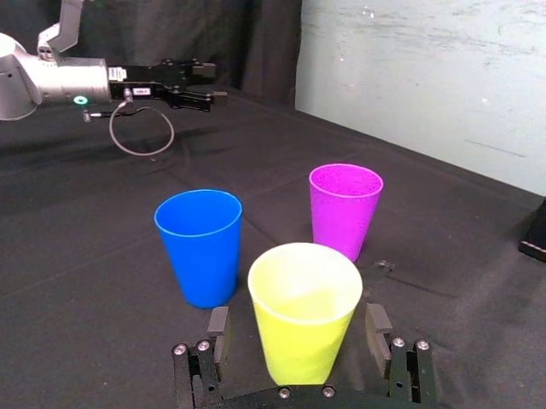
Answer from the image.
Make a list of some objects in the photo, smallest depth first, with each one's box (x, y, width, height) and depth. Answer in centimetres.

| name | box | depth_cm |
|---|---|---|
| yellow plastic cup | [247, 243, 116, 142] | 22.5 |
| purple plastic cup | [309, 164, 75, 98] | 26.6 |
| black fabric object | [0, 90, 546, 319] | 27.1 |
| blue plastic cup | [154, 189, 88, 119] | 29.0 |
| black fabric object | [0, 0, 301, 105] | 95.3 |

